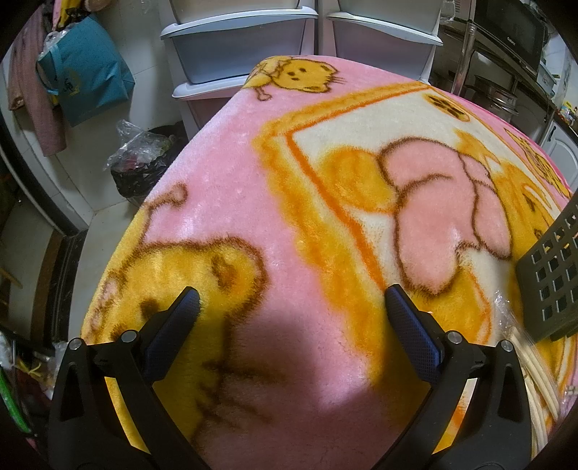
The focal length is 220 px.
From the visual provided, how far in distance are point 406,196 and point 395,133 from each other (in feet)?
0.295

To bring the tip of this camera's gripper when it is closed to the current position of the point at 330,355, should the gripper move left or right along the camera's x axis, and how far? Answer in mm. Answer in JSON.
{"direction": "right", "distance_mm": 19}

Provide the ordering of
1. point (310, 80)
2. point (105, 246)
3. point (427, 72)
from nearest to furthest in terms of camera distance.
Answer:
point (310, 80) < point (427, 72) < point (105, 246)

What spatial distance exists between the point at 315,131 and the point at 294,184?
0.072 m

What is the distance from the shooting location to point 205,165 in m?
0.163

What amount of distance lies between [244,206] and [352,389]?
11.8 cm

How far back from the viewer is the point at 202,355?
0.088 meters

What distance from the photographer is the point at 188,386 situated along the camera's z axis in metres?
0.078

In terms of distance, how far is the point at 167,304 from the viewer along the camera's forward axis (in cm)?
10.2

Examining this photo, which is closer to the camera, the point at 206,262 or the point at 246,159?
the point at 206,262

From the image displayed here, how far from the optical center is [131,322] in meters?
0.094

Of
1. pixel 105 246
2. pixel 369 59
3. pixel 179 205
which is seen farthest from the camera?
pixel 105 246

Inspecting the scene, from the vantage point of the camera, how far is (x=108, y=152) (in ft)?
2.245

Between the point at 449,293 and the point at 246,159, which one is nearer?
the point at 449,293

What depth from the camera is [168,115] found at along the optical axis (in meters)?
0.693

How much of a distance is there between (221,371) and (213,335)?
0.059 ft

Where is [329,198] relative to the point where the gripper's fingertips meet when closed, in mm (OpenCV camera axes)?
(26, -55, 9)

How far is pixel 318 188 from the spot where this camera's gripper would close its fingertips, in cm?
6.7

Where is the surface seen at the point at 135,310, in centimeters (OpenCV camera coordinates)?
(-8.7, 4.5, 9.8)

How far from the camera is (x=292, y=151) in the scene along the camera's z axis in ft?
0.554

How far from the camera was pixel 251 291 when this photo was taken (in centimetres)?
10.7

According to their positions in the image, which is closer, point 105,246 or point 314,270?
point 314,270

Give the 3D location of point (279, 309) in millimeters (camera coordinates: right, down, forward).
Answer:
(-4, 37, 101)

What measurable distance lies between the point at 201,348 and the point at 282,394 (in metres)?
0.043

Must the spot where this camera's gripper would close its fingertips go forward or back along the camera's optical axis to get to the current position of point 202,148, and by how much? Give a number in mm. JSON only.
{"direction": "forward", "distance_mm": 46}

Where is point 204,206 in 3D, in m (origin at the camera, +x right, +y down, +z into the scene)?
(-0.055, -0.016, 0.139)
